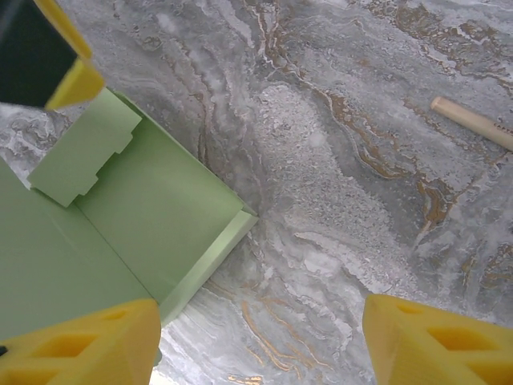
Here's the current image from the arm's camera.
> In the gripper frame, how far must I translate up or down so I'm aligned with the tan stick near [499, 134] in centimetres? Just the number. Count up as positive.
+2.0
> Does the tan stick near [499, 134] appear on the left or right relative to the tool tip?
right
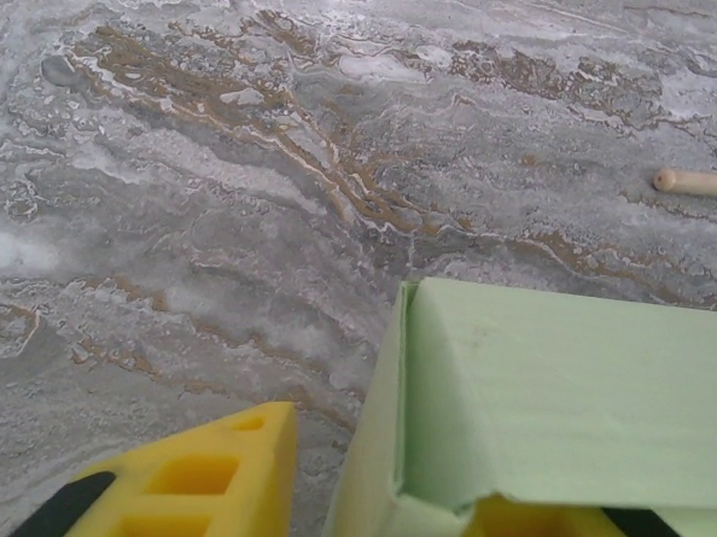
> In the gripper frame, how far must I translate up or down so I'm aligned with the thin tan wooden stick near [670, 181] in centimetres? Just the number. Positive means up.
+0.9
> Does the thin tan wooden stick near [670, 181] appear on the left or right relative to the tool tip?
right
